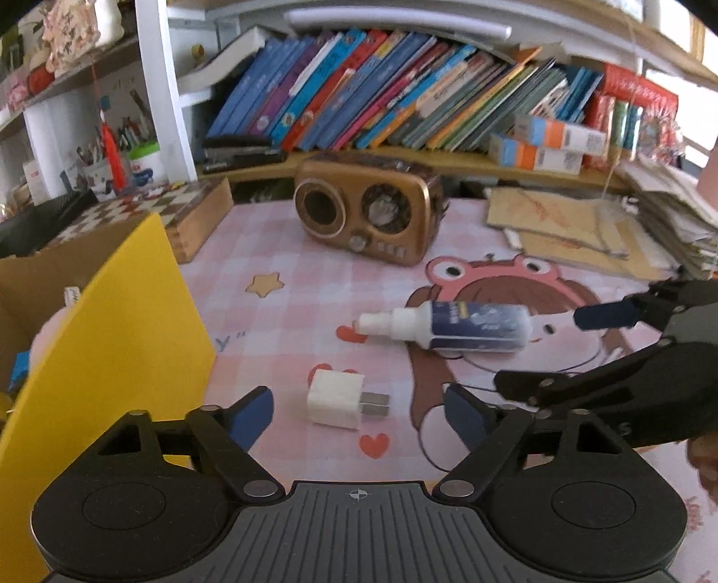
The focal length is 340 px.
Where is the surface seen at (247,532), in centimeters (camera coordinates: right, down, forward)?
(-2.0, 3.9, 4.6)

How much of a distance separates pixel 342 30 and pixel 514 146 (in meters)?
0.295

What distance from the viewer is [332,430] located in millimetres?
187

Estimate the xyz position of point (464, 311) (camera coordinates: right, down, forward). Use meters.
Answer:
(0.067, 0.001, 0.210)

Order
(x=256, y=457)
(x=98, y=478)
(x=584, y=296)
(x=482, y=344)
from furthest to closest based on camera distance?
(x=584, y=296)
(x=482, y=344)
(x=256, y=457)
(x=98, y=478)

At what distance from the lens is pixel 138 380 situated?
134 millimetres

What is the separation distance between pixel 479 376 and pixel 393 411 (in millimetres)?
64

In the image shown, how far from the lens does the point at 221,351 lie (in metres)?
0.234

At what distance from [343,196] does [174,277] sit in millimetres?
164

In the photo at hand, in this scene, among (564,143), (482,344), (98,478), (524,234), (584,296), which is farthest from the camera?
(564,143)

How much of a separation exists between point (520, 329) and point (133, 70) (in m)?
0.897

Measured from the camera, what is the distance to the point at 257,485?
0.197 ft

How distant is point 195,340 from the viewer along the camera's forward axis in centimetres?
19.9

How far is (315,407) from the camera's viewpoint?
6.99 inches

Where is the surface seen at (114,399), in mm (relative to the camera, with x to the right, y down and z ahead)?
(-107, 39, 113)

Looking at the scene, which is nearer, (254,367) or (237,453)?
(237,453)

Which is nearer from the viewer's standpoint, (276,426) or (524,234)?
(276,426)

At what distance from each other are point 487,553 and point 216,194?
1.421ft

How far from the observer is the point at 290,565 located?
0.040 m

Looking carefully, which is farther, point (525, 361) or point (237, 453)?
point (525, 361)

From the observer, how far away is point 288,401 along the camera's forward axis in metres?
0.203

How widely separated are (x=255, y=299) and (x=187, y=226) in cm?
13.3

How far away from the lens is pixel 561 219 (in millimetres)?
357
